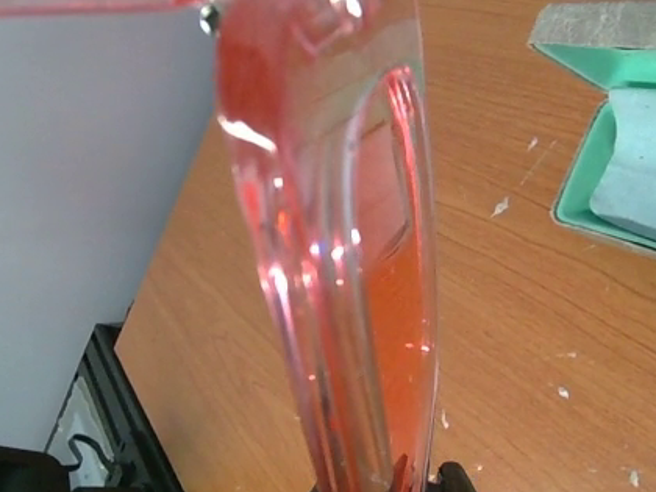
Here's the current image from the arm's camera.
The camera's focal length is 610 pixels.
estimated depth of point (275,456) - 17 inches.
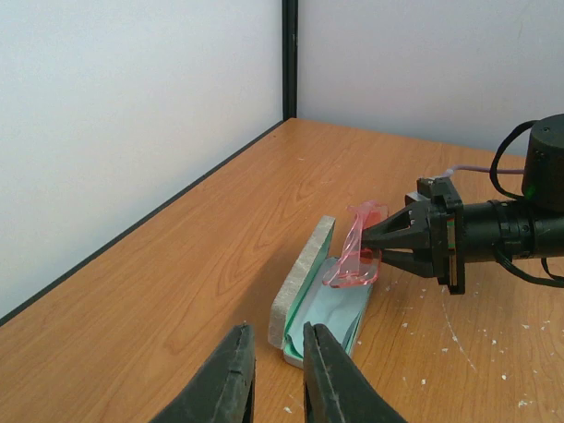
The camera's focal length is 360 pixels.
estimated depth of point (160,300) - 17 inches.
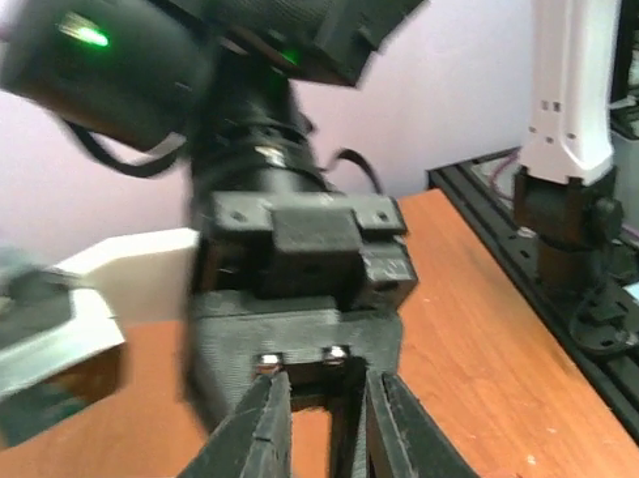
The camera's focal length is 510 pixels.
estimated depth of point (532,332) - 20 inches.
